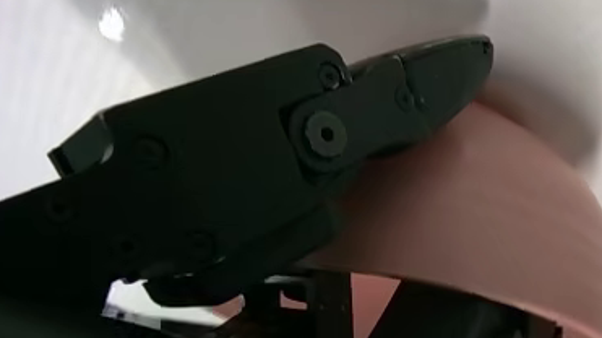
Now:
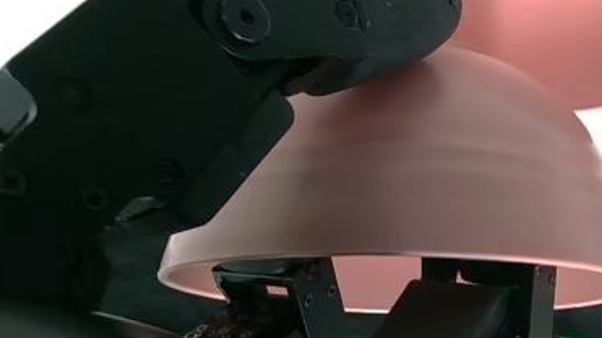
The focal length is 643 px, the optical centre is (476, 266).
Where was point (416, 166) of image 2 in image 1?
moved
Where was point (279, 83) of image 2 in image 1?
on the gripper
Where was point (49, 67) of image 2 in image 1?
on the gripper
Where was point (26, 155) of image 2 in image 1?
on the gripper
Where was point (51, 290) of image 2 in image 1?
on the gripper
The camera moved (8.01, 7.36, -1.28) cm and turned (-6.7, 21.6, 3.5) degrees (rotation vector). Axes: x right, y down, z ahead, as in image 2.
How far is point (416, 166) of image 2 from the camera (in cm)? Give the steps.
In image 1: it moved, so can't triangulate
Depth ≈ 11.3 cm
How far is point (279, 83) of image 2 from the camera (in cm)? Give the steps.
In image 1: it moves with the camera, so can't triangulate
Depth ≈ 9.1 cm
